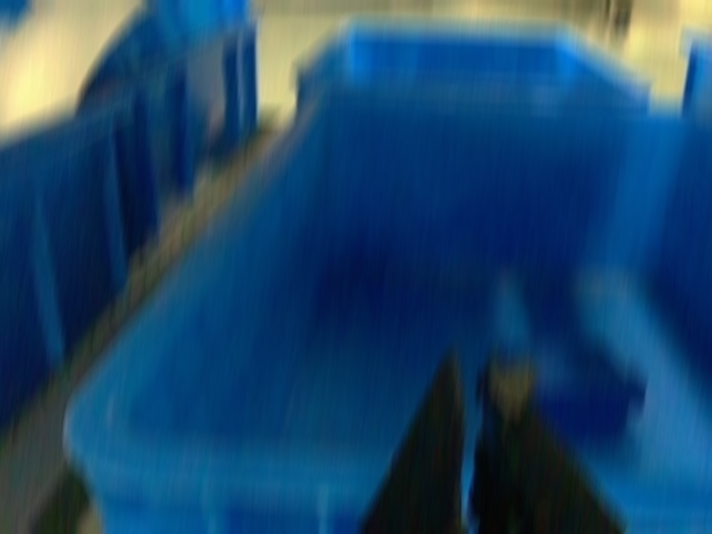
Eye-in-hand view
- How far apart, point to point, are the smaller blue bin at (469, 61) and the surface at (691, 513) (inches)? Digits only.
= 34.6
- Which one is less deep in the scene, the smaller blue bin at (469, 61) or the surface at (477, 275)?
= surface at (477, 275)
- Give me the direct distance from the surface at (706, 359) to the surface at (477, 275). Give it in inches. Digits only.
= 7.9
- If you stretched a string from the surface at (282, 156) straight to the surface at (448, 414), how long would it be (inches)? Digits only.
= 12.2
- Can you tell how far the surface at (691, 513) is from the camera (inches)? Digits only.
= 5.7
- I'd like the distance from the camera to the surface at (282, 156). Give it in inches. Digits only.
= 15.0
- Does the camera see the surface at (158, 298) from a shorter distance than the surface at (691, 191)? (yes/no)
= Yes
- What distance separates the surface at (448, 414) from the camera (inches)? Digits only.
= 3.3
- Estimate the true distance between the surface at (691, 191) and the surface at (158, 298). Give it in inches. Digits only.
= 16.8
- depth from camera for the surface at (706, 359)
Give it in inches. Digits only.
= 18.2
